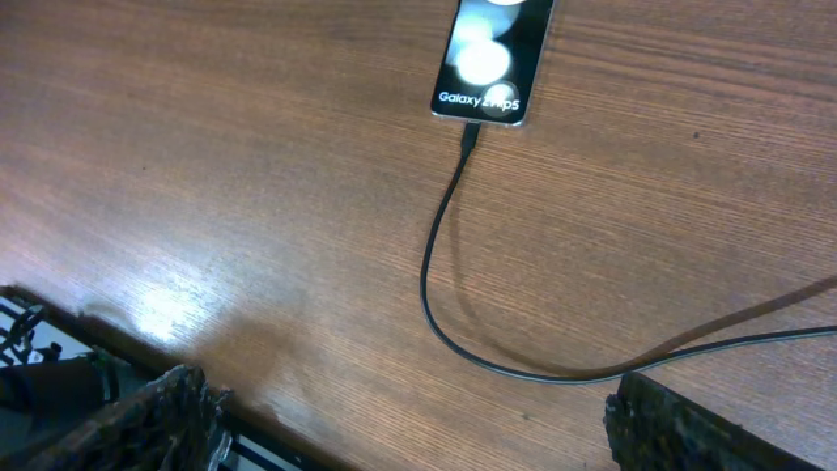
1. So is the phone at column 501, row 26 left of the fingers, or right of them?
Right
2. Compute the depth of the phone in camera coordinates. (in meters) A rough figure will do.
~0.31 metres
